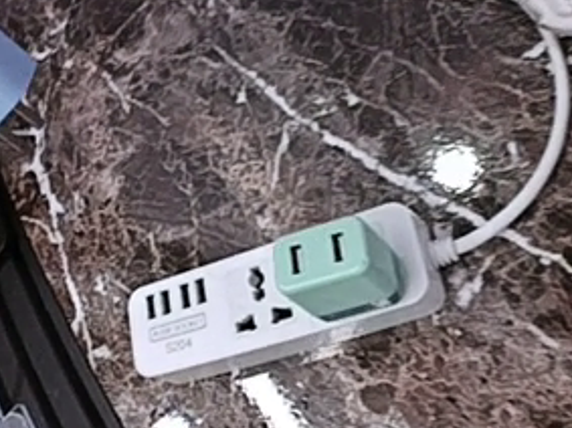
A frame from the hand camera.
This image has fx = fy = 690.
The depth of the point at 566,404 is 279 millimeters.
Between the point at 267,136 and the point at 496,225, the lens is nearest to the point at 496,225.
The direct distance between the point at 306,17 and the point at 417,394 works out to 229 millimeters.
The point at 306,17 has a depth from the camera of 406 millimeters.
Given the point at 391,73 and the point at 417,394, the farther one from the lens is the point at 391,73.
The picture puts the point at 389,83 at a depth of 367 millimeters.
